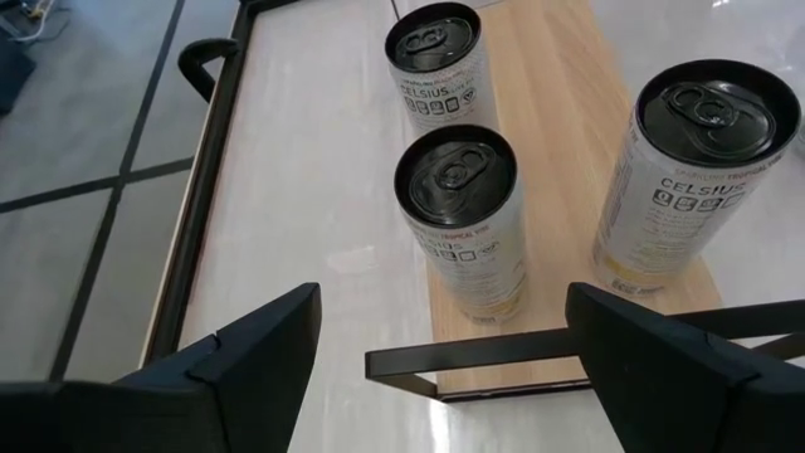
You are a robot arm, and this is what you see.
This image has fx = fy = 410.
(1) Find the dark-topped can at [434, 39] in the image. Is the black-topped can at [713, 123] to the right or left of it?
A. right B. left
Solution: A.
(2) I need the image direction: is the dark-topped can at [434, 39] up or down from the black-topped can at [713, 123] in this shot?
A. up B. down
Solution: A.
